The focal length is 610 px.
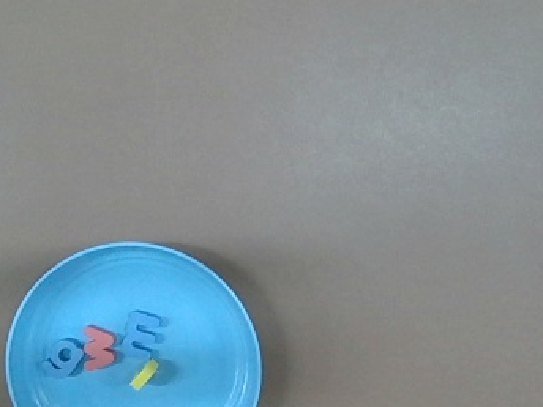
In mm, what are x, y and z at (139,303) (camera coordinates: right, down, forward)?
(-104, 79, 480)

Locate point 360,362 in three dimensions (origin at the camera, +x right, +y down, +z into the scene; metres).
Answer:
(0.071, 0.127, 0.479)

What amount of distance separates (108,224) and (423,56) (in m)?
0.277

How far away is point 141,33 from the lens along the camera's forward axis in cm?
48.0

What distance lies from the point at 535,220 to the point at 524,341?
9.7 cm

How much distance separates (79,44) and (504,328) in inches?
15.69

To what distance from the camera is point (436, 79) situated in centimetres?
47.0

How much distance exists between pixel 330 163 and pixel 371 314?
0.405ft

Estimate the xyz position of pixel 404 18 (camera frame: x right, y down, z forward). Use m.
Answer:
(0.101, -0.139, 0.470)

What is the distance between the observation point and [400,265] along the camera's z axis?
47.5cm

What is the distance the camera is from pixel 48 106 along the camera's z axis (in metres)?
0.486

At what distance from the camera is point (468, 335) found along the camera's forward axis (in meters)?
0.474

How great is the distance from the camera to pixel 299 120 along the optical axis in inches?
18.75

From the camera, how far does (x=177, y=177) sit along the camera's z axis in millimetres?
482

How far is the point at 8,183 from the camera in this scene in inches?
19.23

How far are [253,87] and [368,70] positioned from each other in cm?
8.9

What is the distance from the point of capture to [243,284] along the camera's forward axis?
481 millimetres

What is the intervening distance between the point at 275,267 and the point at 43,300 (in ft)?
0.594
